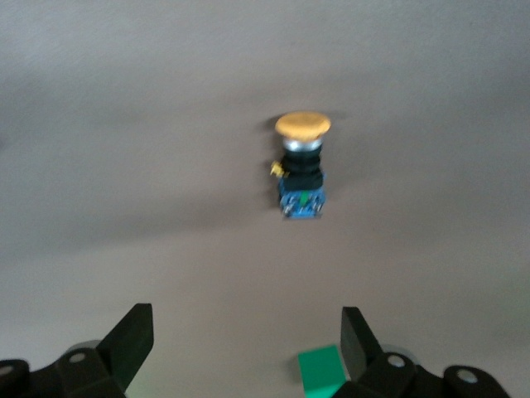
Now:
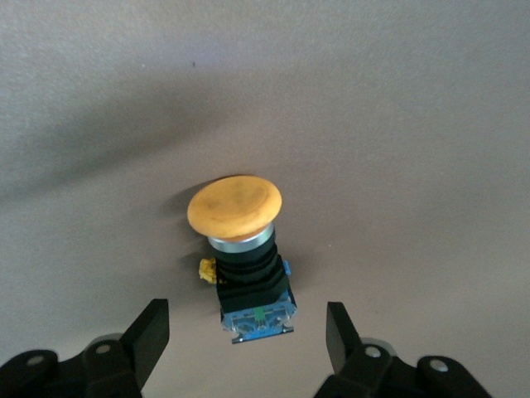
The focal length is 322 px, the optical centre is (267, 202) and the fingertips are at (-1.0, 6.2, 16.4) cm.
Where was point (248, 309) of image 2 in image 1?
[298, 191]
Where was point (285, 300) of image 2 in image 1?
[320, 190]
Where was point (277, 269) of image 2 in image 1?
[318, 171]
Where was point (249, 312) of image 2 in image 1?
[298, 194]
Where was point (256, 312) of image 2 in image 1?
[302, 195]
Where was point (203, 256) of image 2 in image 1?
[274, 160]
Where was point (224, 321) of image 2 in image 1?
[282, 200]
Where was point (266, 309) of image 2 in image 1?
[308, 195]
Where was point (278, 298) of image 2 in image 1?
[317, 188]
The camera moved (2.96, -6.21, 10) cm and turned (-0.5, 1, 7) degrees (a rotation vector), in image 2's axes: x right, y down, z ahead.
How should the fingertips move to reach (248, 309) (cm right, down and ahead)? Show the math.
Match in image 1: (298, 191)
Lens distortion: small
With the camera's turn undone = (298, 191) rotated by (0.5, -1, -7) degrees = (291, 185)
Parallax in y = 185 - 309 = -124 px
Pixels from centre = 185 - 202 = -17 px
Depth = (focal length · move down - pixels from centre · move ahead) / parallax = (322 · (-6.21) - (-17) · 10) / (-124) = (-1999.62 - (-170)) / (-124) = -1829.62 / (-124) = 14.8 cm
Right of the camera = (x - centre x) · depth / focal length = (248 - 267) · 14.8 / 322 = -0.9 cm
Down from the camera = (y - centre y) · depth / focal length = (309 - 202) · 14.8 / 322 = 4.9 cm
Offset = (right, down, depth) - fingertips = (-0.9, 4.9, 14.8) - (-1.0, 6.2, 16.4) = (0.1, -1.3, -1.6) cm
Between the fingers? maybe
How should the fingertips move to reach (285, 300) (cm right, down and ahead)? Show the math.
Match in image 1: (320, 190)
Lens distortion: small
With the camera's turn undone = (320, 190) rotated by (0.5, -1, -7) degrees = (312, 181)
Parallax in y = 181 - 300 = -119 px
Pixels from centre = 181 - 202 = -21 px
Depth = (focal length · move down - pixels from centre · move ahead) / parallax = (322 · (-6.21) - (-21) · 10) / (-119) = (-1999.62 - (-210)) / (-119) = -1789.62 / (-119) = 15.0 cm
Right of the camera = (x - centre x) · depth / focal length = (285 - 267) · 15.0 / 322 = 0.8 cm
Down from the camera = (y - centre y) · depth / focal length = (300 - 202) · 15.0 / 322 = 4.6 cm
Offset = (right, down, depth) - fingertips = (0.8, 4.6, 15.0) - (-1.0, 6.2, 16.4) = (1.8, -1.6, -1.4) cm
Between the fingers? maybe
